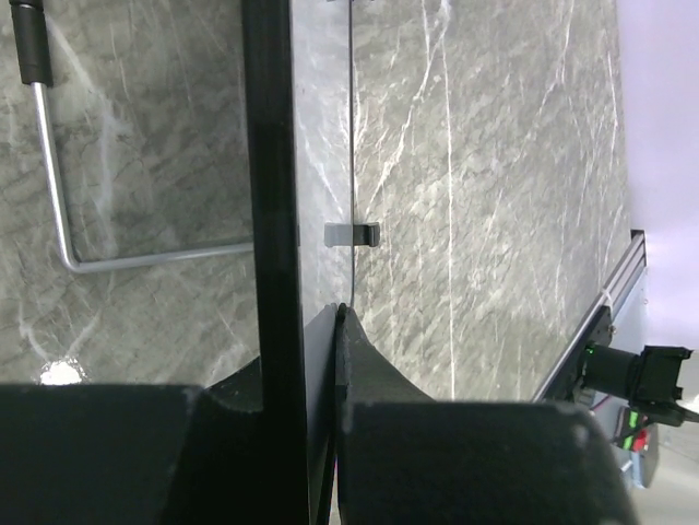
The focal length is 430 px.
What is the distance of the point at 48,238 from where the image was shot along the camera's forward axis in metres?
0.179

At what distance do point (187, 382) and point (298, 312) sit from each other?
7.26 inches

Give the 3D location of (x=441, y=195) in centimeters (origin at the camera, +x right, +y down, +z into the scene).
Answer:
(7.7, -5.7, 35.1)

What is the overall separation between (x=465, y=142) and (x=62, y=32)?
289 mm

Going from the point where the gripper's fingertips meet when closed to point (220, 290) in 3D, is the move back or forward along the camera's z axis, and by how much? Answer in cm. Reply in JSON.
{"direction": "forward", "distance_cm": 8.4}

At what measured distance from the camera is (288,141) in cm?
6.3

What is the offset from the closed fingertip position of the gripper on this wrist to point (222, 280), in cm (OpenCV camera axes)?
(-6.3, -0.9, 8.4)

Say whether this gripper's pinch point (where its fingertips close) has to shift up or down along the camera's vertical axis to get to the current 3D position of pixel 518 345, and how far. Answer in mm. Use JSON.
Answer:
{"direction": "down", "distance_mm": 71}

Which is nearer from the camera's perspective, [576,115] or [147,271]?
[147,271]

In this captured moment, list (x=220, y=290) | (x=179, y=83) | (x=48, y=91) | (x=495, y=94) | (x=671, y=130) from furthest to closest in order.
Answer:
(x=671, y=130), (x=495, y=94), (x=220, y=290), (x=179, y=83), (x=48, y=91)

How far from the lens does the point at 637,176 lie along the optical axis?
678 millimetres

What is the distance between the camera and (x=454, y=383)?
0.398 metres

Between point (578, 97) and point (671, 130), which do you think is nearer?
point (578, 97)

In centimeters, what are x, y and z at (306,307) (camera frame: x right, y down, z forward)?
(-0.7, 0.7, 7.4)

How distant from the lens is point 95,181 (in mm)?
187

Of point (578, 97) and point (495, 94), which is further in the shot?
point (578, 97)

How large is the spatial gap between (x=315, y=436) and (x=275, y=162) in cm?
4.3

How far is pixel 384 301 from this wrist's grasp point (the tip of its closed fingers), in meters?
0.175

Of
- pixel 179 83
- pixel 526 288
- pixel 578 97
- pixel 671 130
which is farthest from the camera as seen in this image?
pixel 671 130

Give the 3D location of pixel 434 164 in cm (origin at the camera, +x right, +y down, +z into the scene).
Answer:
(6.8, -8.0, 34.0)

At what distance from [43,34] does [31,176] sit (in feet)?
0.185

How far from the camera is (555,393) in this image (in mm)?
549

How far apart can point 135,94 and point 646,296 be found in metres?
0.890

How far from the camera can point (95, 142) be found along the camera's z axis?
18.6 cm

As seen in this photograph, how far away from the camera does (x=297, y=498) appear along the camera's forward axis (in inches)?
2.67

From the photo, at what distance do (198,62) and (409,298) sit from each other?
218mm

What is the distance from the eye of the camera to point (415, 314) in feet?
1.138
